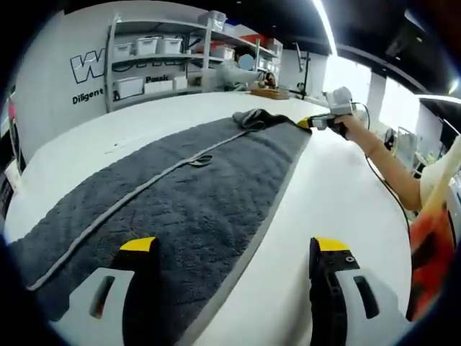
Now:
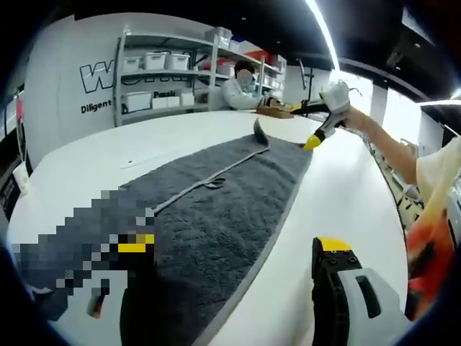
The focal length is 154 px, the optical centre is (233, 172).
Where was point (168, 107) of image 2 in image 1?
[161, 92]
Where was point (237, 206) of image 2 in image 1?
[225, 186]
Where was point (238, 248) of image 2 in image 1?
[223, 234]
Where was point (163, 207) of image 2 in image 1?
[142, 189]
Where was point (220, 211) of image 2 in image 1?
[205, 192]
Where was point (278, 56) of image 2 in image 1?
[274, 40]
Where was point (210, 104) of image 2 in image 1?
[204, 86]
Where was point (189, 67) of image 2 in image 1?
[182, 51]
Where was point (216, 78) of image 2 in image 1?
[210, 61]
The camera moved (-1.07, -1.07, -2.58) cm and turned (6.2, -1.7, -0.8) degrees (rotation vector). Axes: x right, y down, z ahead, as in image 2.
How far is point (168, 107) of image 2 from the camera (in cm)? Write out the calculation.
Same point in image 1: (161, 92)
Lens distortion: too large to triangulate
Depth by eye ~ 202.6 cm
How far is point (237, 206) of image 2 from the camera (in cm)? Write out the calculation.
Same point in image 1: (225, 186)
Lens distortion: small
With the camera's turn undone = (225, 186) rotated by (-6.2, 1.7, 0.8) degrees = (229, 203)
Parallax in x = 229 - 237 = -8 px, too small to triangulate
Depth by eye ~ 21.0 cm
